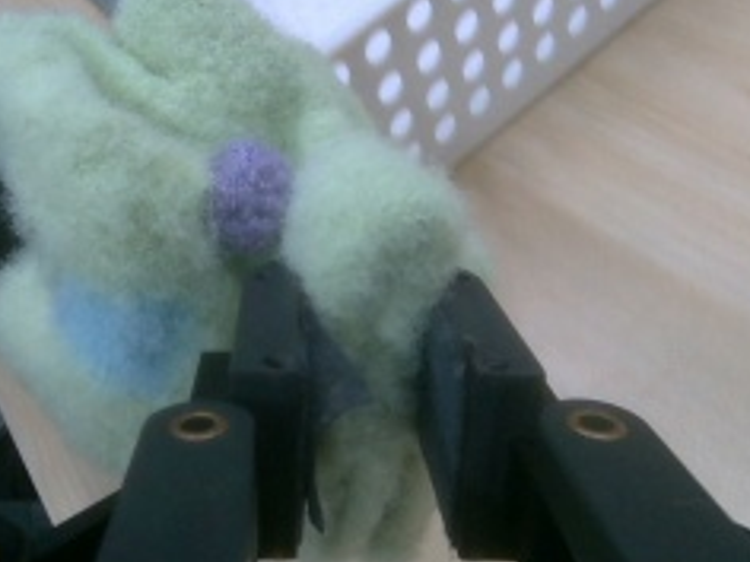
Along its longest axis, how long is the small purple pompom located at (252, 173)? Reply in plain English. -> The physical length of the small purple pompom located at (252, 173) comes to roughly 15 mm.
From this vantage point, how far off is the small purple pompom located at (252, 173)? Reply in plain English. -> The camera is separated from the small purple pompom located at (252, 173) by 90 mm.
